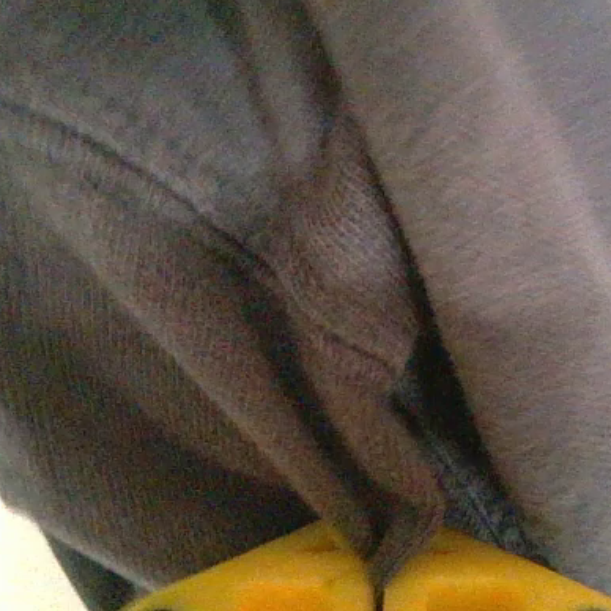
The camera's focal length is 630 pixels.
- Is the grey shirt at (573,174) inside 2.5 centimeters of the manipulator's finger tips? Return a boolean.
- False
